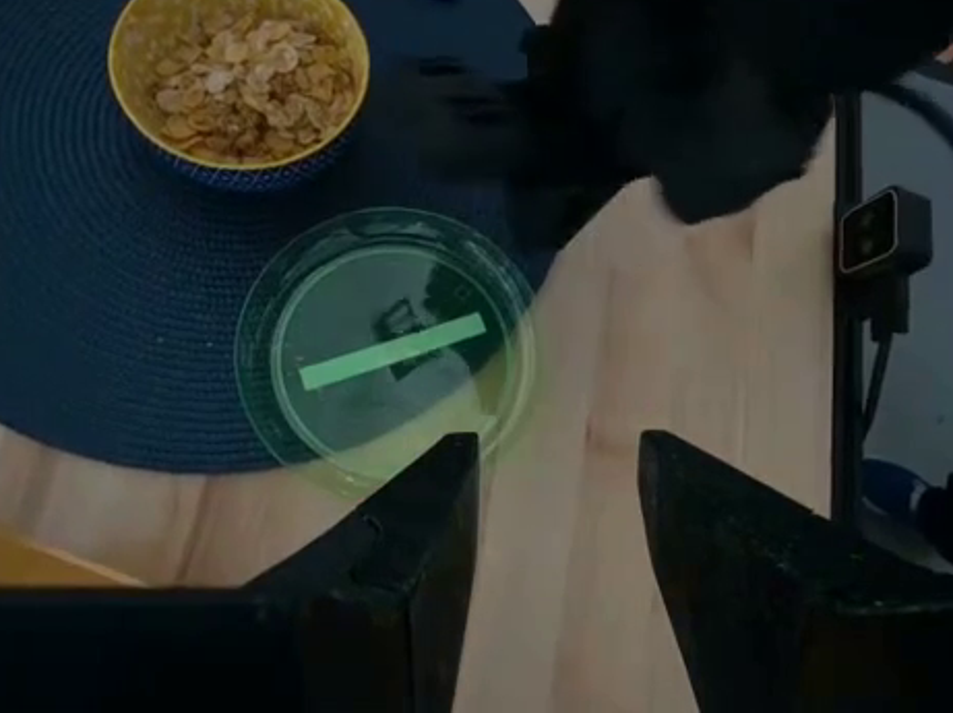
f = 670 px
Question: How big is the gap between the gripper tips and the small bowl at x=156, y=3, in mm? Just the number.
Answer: 341

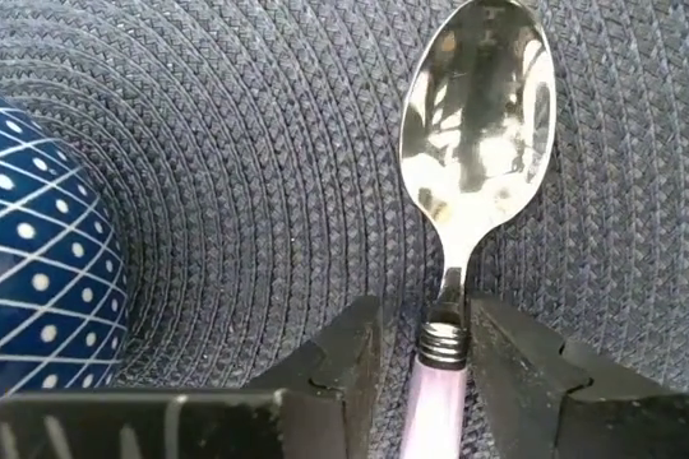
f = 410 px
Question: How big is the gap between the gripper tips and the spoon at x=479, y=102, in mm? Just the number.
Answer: 52

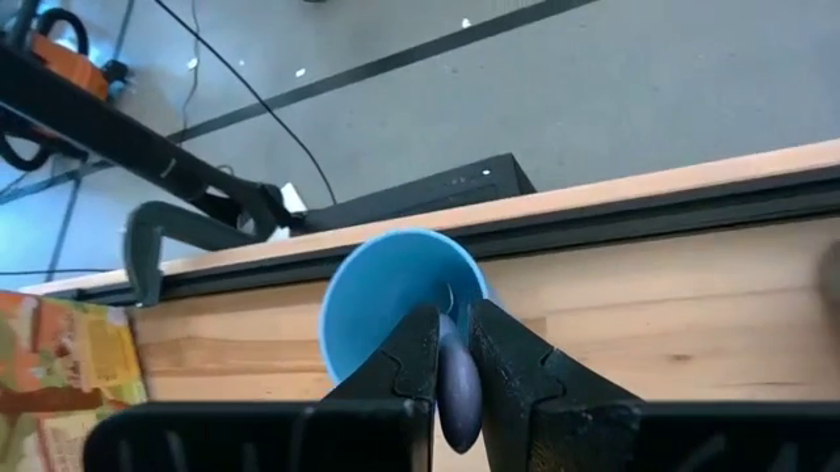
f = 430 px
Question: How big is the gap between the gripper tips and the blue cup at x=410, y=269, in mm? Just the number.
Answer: 93

